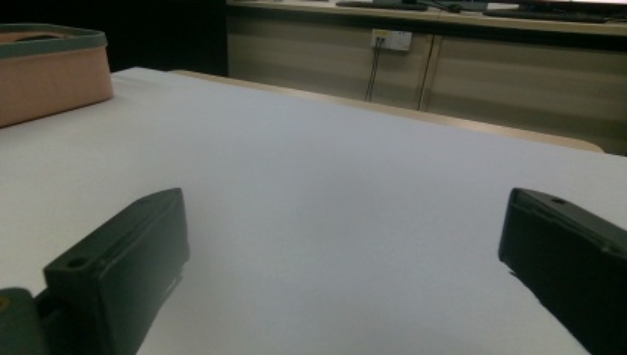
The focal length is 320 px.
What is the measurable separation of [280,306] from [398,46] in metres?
1.443

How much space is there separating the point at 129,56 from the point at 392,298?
122.4cm

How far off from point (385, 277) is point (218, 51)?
1396 millimetres

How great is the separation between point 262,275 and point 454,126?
358 millimetres

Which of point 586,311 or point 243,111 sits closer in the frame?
point 586,311

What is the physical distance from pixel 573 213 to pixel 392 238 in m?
0.162

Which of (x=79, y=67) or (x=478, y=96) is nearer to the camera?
(x=79, y=67)

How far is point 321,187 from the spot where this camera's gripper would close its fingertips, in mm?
178

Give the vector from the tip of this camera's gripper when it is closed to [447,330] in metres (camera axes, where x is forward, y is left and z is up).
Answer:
(0.058, -0.063, -0.074)

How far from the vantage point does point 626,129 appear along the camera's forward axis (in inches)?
49.66

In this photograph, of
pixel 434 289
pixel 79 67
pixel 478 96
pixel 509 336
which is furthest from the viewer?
pixel 478 96

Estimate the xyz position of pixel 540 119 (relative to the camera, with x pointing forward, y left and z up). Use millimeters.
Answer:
(1359, -975, 250)

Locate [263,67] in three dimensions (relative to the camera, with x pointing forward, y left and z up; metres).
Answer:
(1.690, 0.254, 0.582)

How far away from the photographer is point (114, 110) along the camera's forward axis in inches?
17.17

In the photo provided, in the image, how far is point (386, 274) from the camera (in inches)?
8.03

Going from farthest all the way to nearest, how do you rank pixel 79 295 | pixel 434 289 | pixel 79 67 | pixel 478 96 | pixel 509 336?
pixel 478 96
pixel 79 67
pixel 434 289
pixel 509 336
pixel 79 295

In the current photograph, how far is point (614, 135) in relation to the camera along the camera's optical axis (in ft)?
4.216

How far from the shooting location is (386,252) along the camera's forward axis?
0.725ft

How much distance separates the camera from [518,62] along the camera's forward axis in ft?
4.287

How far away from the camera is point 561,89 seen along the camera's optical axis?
129.0 centimetres

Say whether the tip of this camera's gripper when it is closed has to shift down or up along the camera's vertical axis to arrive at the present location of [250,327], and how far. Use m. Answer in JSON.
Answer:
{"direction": "down", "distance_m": 0.070}

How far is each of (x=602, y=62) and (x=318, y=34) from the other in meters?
1.140

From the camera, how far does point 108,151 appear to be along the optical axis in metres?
0.331

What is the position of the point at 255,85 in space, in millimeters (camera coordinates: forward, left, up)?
(645, 115, 186)

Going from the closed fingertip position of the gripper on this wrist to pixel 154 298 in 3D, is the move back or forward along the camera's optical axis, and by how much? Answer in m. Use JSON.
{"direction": "back", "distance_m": 0.035}

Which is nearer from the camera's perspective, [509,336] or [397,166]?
[509,336]

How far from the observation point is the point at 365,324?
0.172 meters
